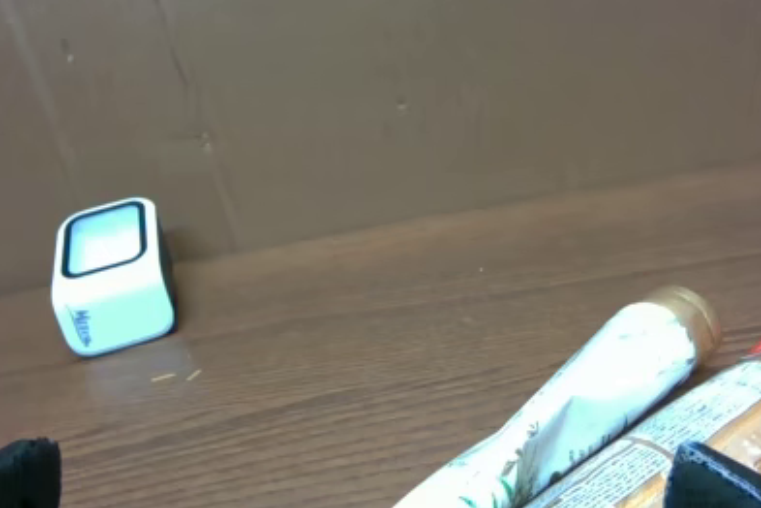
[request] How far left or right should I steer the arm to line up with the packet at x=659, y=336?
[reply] 15.8cm right
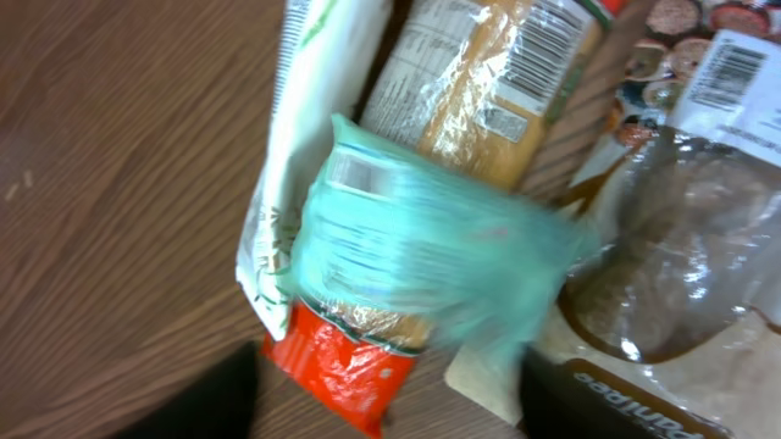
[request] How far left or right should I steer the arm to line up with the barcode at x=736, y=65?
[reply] 13.6cm right
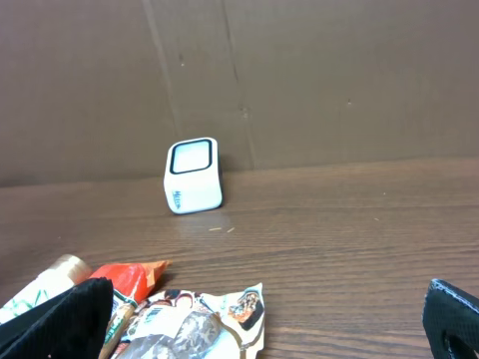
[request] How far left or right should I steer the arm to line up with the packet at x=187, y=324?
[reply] 7.0cm left
